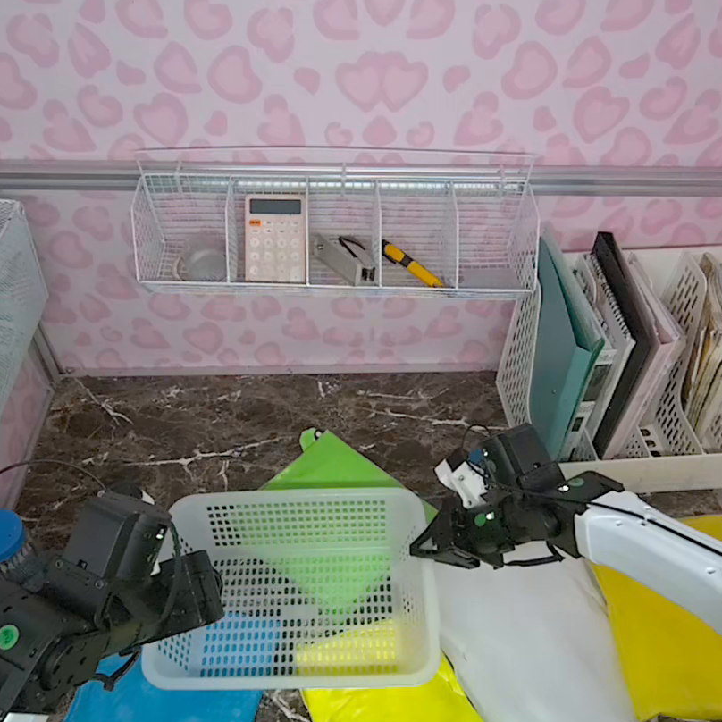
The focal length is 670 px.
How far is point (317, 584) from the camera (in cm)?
92.9
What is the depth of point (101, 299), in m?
1.16
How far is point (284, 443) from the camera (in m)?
1.13
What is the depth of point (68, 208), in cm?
103.0
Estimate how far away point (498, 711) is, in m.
0.81
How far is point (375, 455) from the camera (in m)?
1.11
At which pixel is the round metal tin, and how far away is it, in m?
(197, 264), 0.953 m
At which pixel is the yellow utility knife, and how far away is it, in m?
(390, 250), 1.007 m
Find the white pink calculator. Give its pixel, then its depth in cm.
(275, 231), 96.6 cm
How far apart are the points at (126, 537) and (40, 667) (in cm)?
10.6
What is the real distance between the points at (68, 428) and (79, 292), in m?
0.23
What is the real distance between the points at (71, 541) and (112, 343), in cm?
80.5
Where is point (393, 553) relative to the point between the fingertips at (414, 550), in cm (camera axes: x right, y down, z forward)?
-1.9, 2.0, 8.7
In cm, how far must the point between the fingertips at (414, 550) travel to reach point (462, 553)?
10.0
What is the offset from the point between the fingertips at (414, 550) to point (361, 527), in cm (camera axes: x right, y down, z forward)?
-6.5, -1.8, 8.0
